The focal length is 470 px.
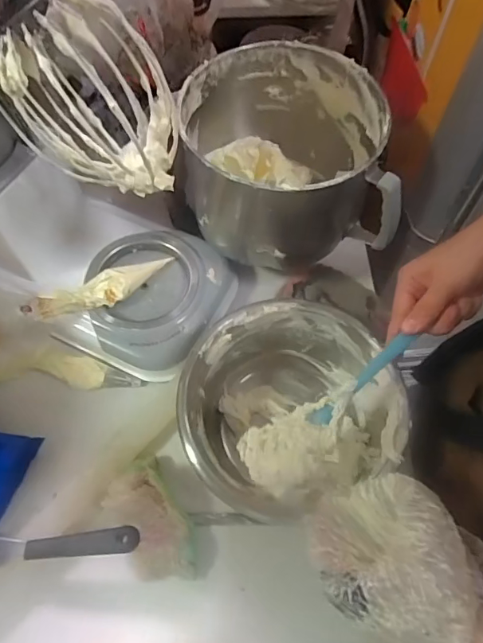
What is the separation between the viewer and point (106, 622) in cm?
47.2

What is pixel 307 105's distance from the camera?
62.6 centimetres

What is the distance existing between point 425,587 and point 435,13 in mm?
618

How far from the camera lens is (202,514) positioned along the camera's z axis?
0.523 metres

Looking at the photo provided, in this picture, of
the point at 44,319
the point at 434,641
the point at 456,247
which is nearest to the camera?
the point at 434,641

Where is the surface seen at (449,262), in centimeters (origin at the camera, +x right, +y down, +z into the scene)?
(18.9, -5.4, 42.8)

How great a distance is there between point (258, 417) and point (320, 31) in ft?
1.877

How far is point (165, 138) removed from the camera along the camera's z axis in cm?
43.8

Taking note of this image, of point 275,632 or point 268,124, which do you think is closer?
point 275,632

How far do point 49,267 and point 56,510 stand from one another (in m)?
0.291

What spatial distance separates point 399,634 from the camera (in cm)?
33.7

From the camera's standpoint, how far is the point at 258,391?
0.583 metres

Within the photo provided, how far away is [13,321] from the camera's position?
1.786ft

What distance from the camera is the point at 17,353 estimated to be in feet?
1.971

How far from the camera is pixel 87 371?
574 mm

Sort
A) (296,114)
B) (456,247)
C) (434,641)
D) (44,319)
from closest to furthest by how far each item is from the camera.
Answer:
1. (434,641)
2. (456,247)
3. (44,319)
4. (296,114)

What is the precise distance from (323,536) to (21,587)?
0.311m

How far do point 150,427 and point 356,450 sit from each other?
0.233 meters

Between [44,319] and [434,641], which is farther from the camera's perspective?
[44,319]

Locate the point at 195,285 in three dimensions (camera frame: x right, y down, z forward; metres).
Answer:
(-0.060, -0.047, 0.615)

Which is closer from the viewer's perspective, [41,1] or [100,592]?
[41,1]

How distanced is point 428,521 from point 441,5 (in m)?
0.578

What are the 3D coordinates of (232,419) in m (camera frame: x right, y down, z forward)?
(-0.011, 0.118, 0.566)
